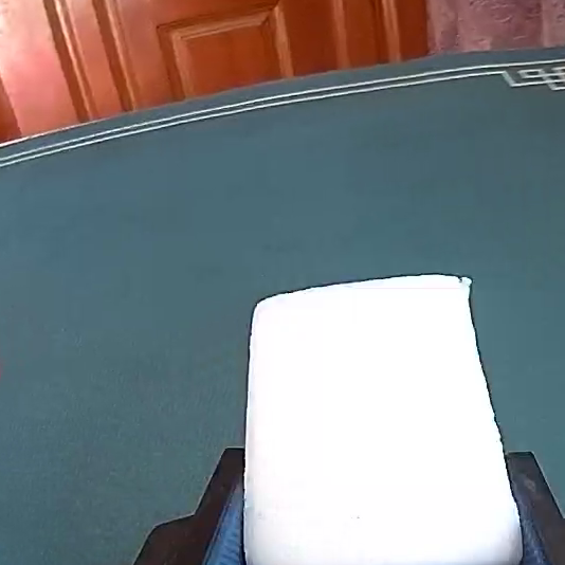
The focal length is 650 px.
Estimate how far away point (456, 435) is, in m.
0.108
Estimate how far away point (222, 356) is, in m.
0.276
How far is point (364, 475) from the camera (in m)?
0.105
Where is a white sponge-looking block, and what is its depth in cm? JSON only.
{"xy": [376, 478], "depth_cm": 10.5}
